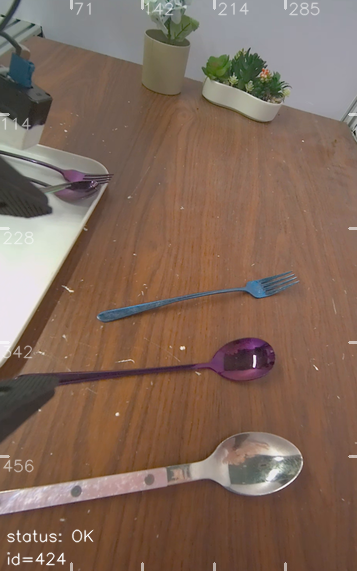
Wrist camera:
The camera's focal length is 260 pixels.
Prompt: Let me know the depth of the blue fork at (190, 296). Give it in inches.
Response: 11.0 inches

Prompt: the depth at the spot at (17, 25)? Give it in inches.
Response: 23.5 inches

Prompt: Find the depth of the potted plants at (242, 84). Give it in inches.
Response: 21.3 inches

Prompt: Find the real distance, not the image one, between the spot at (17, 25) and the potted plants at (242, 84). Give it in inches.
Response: 19.7 inches

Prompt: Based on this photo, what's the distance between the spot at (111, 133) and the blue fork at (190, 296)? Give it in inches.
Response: 12.9 inches

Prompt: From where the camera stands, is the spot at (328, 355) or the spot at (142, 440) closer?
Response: the spot at (142, 440)

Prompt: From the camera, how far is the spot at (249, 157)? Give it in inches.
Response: 18.8 inches

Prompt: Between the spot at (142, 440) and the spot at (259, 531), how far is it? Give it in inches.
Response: 3.9 inches

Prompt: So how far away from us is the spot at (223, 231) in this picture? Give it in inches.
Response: 13.8 inches

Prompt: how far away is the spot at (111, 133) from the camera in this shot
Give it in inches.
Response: 17.2 inches

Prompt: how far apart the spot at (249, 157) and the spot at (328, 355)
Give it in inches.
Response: 14.7 inches

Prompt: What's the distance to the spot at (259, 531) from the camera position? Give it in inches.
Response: 7.4 inches

